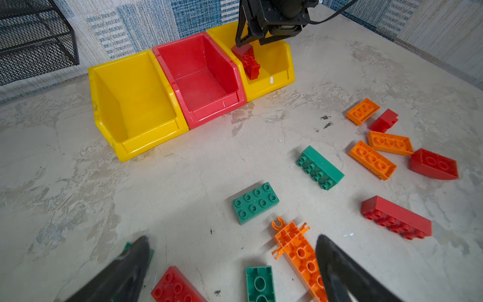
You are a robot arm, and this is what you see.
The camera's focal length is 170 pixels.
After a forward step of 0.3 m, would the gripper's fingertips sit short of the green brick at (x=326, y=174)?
No.
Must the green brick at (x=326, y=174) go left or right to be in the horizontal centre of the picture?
Left.
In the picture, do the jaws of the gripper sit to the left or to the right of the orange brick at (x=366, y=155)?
Left.
